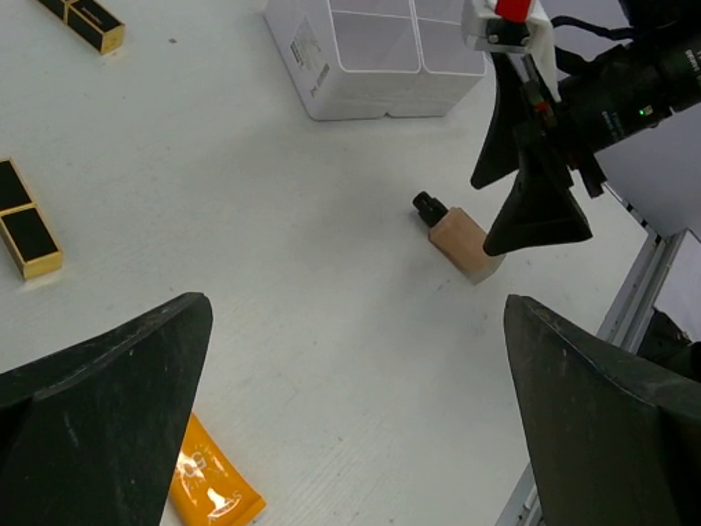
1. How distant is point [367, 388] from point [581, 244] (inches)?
13.9 inches
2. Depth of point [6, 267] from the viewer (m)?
0.340 metres
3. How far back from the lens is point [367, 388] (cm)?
41.4 centimetres
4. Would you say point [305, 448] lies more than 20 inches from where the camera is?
no
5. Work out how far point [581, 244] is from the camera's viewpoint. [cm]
62.2 centimetres
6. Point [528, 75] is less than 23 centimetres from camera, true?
no
